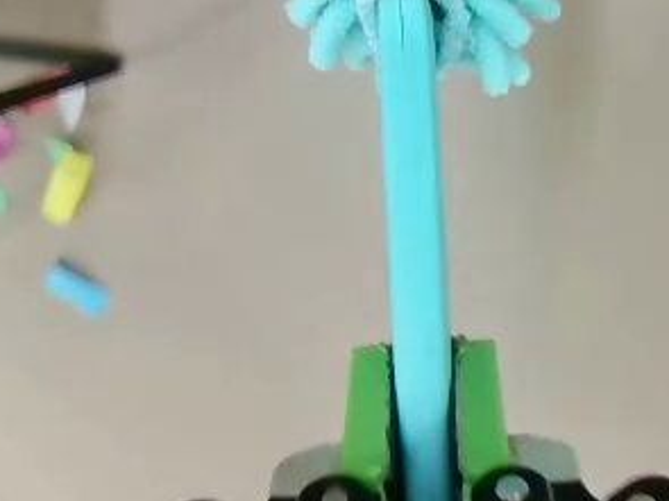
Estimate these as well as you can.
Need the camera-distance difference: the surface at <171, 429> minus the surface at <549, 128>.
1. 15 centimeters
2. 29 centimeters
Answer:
1
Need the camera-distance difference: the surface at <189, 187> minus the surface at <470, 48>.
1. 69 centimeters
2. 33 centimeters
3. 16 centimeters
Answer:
2
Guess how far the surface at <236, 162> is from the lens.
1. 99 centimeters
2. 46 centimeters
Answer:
2
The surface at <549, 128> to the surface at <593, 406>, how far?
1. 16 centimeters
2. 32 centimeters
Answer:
1
